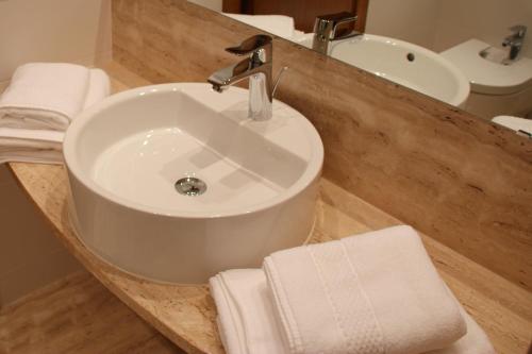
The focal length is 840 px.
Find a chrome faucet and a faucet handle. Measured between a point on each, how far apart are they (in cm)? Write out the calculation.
Chrome faucet: at (251, 71), depth ≈ 151.9 cm
Faucet handle: at (251, 45), depth ≈ 152.4 cm
Offset across the image ≈ 4.9 cm
Depth offset = 152.4 − 151.9 = 0.5 cm
Total distance = √(offset across the image² + depth offset²) = √(4.9² + 0.5²) = 4.9 cm
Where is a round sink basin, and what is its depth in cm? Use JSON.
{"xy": [189, 181], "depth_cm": 159.1}
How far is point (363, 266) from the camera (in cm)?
127.0
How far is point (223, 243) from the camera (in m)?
1.354
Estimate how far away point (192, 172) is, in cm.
161.3
